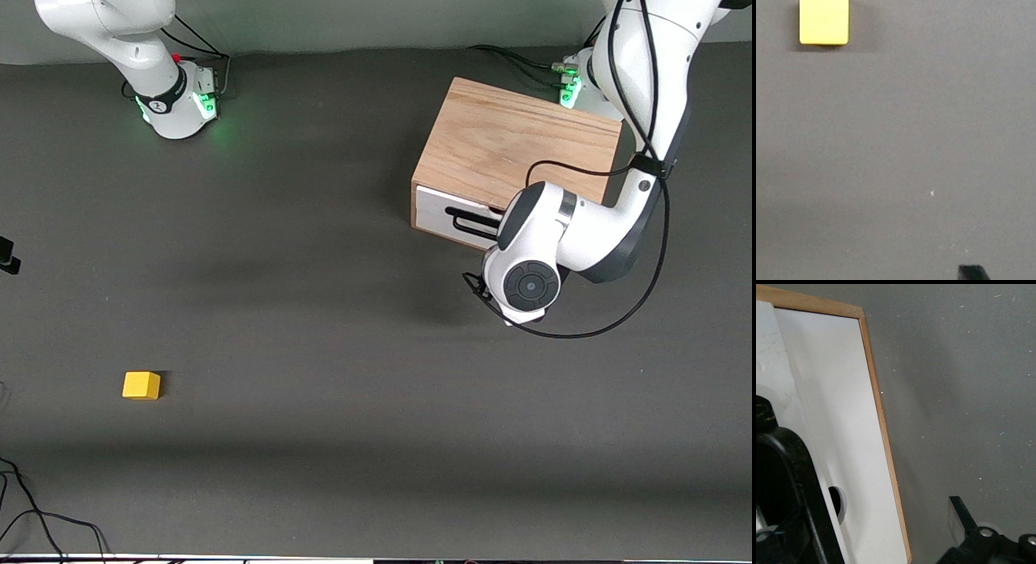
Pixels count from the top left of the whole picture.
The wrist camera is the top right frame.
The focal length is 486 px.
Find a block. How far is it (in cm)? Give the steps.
Position in the image: (822, 21)
Opposite edges: (799, 20), (849, 20)
Apparent size = 849 - 799 = 50 px
True size ≈ 5.2 cm
Distance = focal length * true size / apparent size = 486 * 5.2 / 50 = 50.5 cm
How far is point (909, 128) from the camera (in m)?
0.569
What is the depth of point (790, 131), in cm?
57.3
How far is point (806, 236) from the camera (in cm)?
59.4
